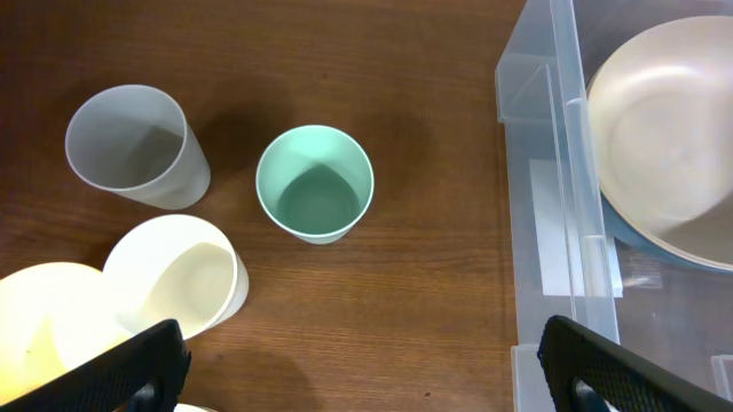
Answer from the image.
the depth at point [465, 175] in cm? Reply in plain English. 34.3 cm or so.
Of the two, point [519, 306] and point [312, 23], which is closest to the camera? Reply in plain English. The nearer one is point [519, 306].
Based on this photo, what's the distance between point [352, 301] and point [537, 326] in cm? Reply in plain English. Roughly 15.5 cm.
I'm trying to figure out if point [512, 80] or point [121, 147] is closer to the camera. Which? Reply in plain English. Point [121, 147] sits closer.
